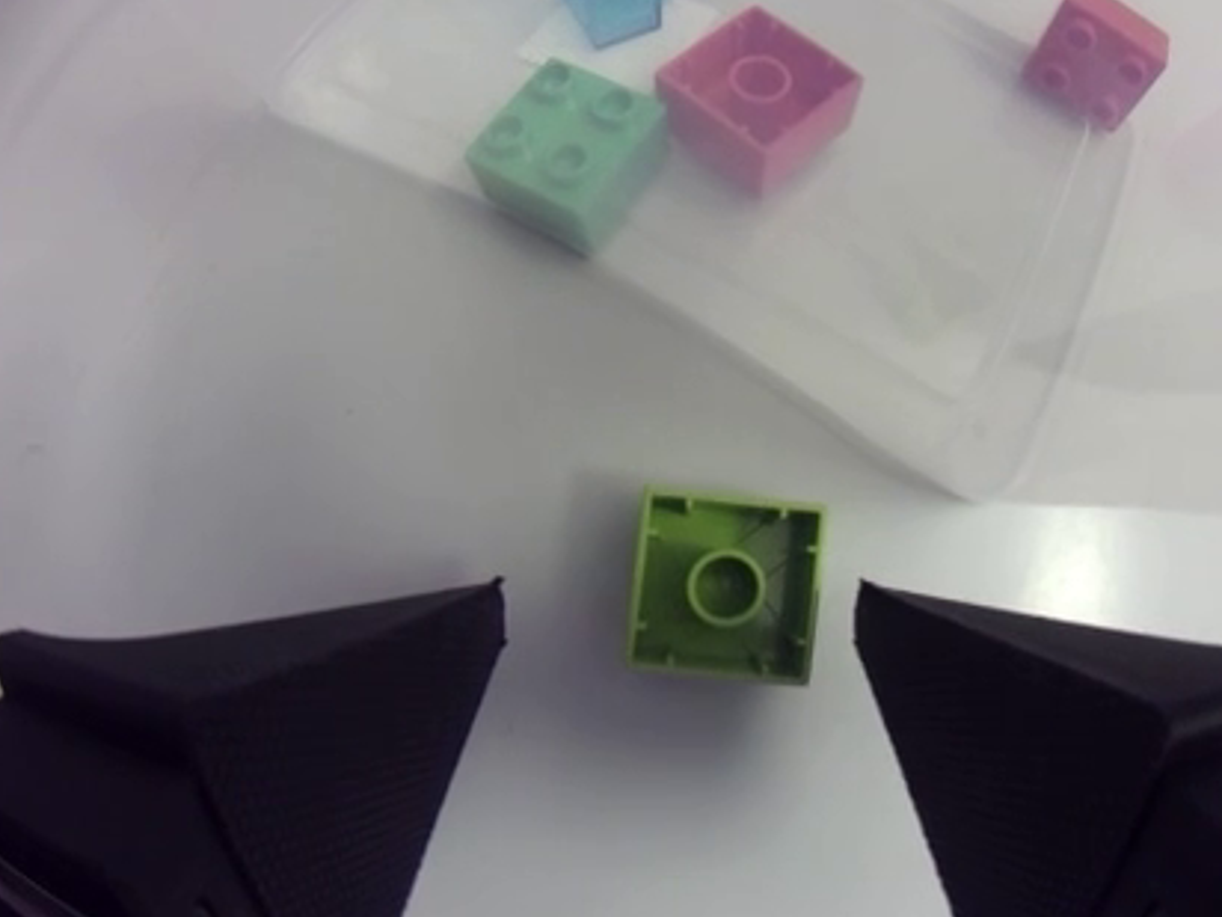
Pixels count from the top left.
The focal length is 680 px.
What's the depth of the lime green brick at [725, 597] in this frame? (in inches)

4.5 in

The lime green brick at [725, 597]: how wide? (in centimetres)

3.1 cm

